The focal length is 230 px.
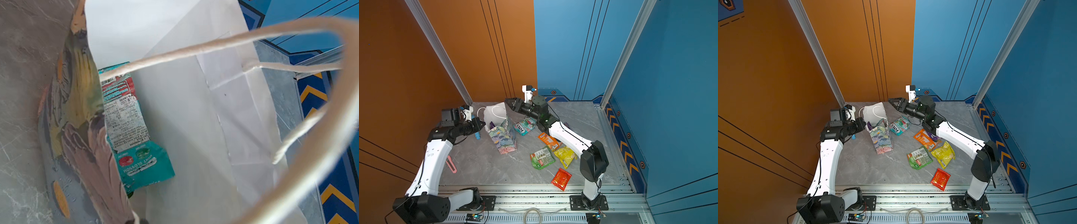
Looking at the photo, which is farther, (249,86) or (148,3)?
(249,86)

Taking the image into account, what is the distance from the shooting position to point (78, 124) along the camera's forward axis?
0.12 metres

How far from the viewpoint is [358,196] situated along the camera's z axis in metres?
0.81

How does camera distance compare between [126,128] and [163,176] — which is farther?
[163,176]

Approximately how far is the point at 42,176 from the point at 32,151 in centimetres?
3.6

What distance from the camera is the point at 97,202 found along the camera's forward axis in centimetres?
11.6

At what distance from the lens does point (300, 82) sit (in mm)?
972

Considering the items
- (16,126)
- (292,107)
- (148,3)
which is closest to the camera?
(148,3)

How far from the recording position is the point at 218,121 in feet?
0.69

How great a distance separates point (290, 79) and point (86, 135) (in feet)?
2.87

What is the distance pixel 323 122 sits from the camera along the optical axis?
0.259 feet

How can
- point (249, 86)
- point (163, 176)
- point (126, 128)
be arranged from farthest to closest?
point (163, 176) > point (126, 128) > point (249, 86)

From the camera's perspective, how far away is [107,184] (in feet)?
0.33

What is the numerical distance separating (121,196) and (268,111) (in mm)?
132

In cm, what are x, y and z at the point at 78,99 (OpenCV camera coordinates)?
(-5.4, -0.6, 11.0)

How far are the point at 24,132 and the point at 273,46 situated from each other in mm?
802

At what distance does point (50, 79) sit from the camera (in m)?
0.32

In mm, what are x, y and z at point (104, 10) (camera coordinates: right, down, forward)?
(-52, -66, 148)

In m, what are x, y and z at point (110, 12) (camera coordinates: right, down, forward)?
(-0.049, -0.066, 0.153)

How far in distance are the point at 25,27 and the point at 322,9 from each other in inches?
29.23

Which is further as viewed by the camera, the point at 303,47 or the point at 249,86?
the point at 303,47

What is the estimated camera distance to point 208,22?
0.19m
